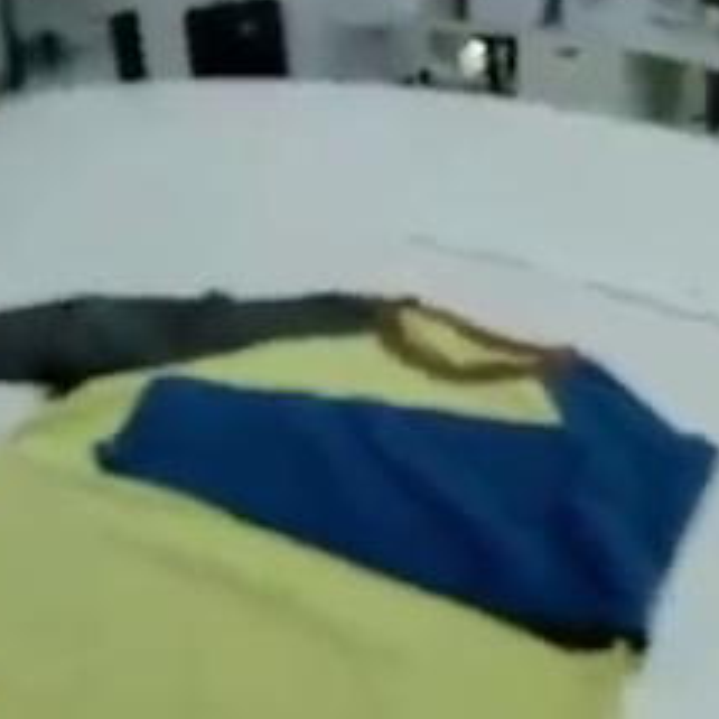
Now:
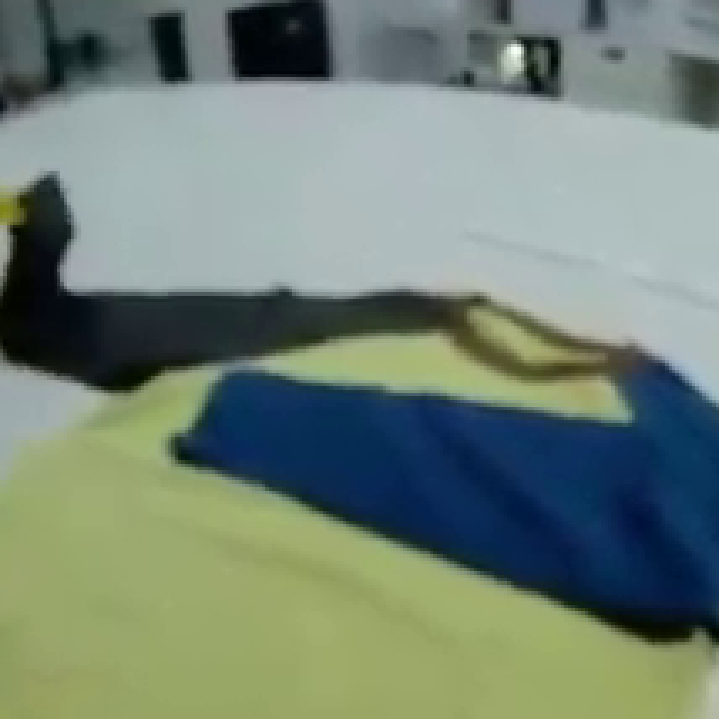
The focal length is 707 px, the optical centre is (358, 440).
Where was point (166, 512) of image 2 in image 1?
[90, 521]
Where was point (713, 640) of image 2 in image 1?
[635, 648]
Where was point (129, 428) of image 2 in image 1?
[57, 436]
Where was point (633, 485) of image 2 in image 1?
[558, 490]
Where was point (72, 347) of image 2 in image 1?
[6, 354]
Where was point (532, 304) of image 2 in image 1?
[465, 306]
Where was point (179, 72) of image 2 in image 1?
[137, 70]
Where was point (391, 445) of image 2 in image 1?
[315, 451]
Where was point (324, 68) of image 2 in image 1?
[281, 67]
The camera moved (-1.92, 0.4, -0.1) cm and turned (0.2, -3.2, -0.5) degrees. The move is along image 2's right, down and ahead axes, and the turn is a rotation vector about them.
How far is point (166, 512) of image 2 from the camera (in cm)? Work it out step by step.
Same point in image 1: (90, 521)
Lens distortion: too large to triangulate
Estimated depth ≈ 34.5 cm
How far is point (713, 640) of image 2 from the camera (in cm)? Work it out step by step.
Same point in image 1: (635, 648)
Lens distortion: too large to triangulate
Estimated depth ≈ 25.4 cm
